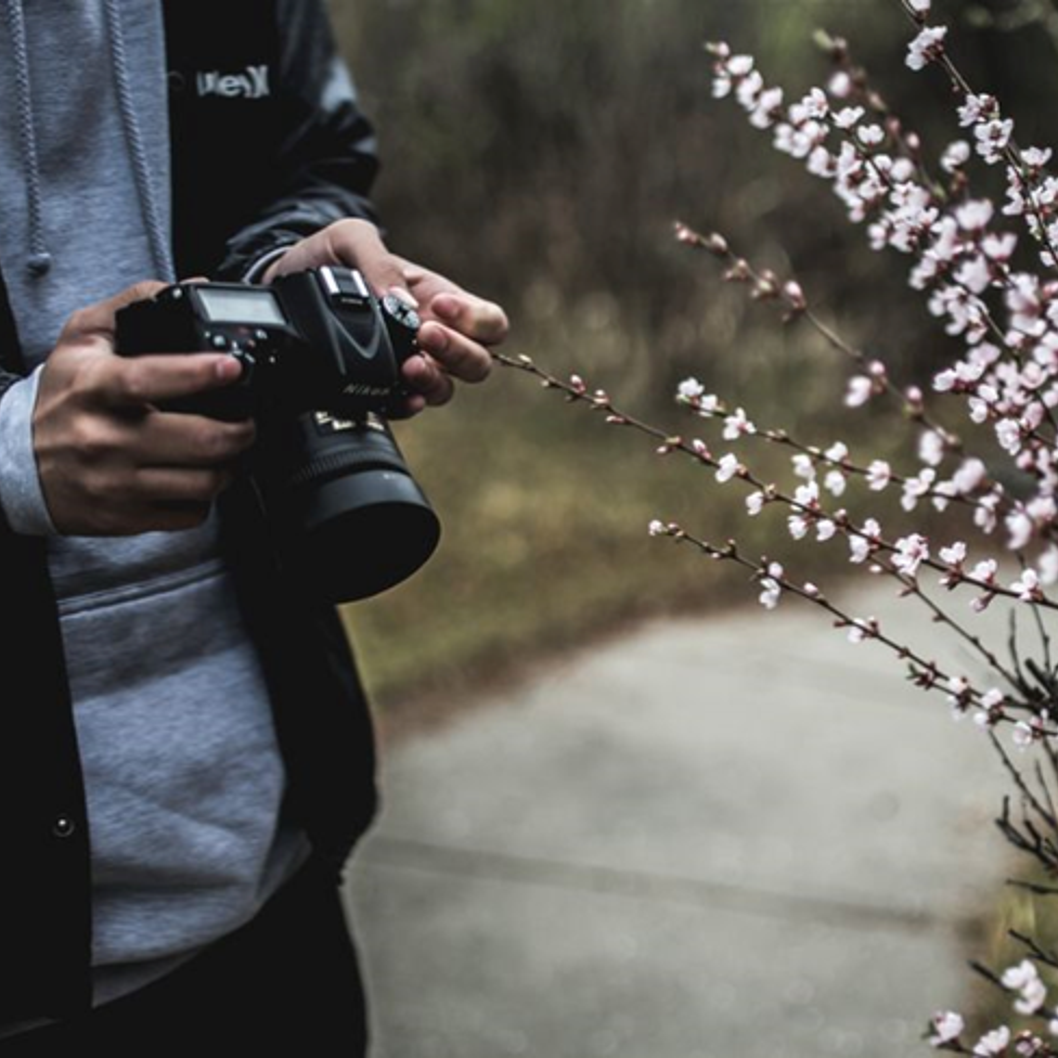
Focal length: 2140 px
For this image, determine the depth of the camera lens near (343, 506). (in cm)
91.5 cm
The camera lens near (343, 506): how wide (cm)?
8.7 cm
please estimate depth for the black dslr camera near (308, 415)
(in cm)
94.7 cm
